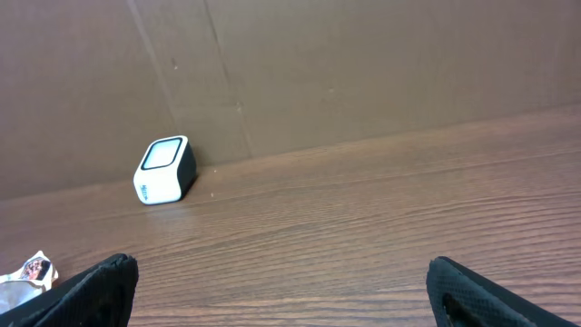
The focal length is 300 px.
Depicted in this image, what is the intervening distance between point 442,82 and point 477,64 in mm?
66

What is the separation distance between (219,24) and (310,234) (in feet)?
1.380

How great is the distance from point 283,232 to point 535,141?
17.04 inches

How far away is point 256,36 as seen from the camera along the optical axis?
554 millimetres

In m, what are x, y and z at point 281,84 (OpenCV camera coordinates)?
(-0.012, -0.156, 0.589)

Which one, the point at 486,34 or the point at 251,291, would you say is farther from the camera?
the point at 486,34

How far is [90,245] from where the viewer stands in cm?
48.2

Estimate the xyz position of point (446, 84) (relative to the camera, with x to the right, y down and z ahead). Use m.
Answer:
(0.305, -0.149, 0.563)

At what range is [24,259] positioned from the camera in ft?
1.601

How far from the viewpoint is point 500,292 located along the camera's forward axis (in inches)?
2.69

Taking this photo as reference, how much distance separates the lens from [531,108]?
22.36 inches

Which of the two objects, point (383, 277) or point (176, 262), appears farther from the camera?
point (176, 262)

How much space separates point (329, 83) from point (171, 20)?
323 millimetres

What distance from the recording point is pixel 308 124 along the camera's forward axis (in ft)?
2.041

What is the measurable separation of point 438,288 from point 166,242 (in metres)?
0.432

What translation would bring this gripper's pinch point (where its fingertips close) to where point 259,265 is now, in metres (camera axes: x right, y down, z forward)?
(-0.035, 0.091, 0.263)

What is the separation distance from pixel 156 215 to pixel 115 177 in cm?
28.8

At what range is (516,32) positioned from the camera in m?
0.515

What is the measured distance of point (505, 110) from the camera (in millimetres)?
574

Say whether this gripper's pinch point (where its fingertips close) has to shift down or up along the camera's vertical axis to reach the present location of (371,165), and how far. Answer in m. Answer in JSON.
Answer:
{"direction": "up", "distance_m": 0.029}

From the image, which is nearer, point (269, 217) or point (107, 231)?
point (269, 217)

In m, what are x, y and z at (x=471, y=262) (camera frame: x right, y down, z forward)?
(0.186, 0.102, 0.296)

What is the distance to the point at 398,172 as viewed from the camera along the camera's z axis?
1.571ft

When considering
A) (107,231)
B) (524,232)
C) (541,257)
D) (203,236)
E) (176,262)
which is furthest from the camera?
(107,231)

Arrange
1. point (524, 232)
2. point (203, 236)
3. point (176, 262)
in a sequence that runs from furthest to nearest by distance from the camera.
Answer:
point (203, 236)
point (176, 262)
point (524, 232)

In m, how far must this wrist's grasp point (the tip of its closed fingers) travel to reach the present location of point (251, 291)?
0.259

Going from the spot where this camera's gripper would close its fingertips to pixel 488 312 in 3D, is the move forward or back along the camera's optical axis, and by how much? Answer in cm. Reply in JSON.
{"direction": "back", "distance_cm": 2.7}
